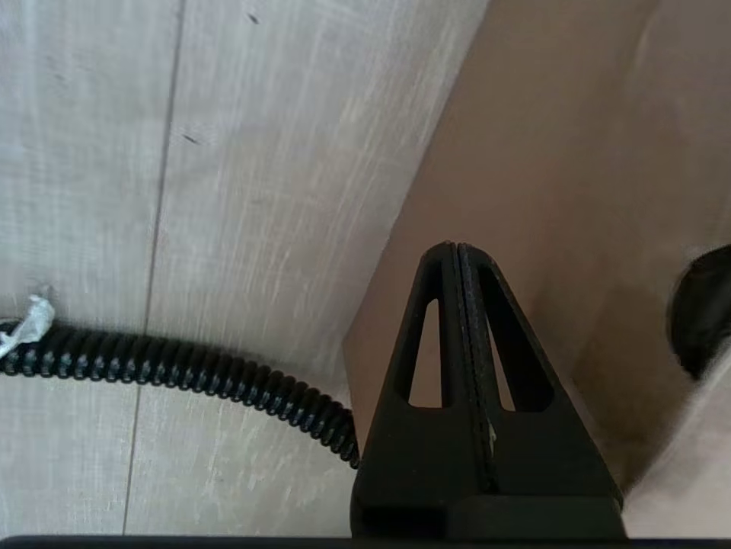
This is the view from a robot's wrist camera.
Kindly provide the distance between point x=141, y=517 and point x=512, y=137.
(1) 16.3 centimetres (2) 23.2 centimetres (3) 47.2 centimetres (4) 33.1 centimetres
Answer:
(4) 33.1 centimetres
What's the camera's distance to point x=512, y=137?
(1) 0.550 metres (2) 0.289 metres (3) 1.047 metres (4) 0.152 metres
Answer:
(4) 0.152 metres
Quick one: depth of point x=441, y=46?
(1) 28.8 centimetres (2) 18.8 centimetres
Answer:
(2) 18.8 centimetres
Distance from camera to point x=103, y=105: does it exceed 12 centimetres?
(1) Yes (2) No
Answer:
(1) Yes
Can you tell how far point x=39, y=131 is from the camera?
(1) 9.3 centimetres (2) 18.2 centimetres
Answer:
(2) 18.2 centimetres
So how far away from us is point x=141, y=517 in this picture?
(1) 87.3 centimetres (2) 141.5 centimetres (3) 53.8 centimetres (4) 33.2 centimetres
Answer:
(4) 33.2 centimetres
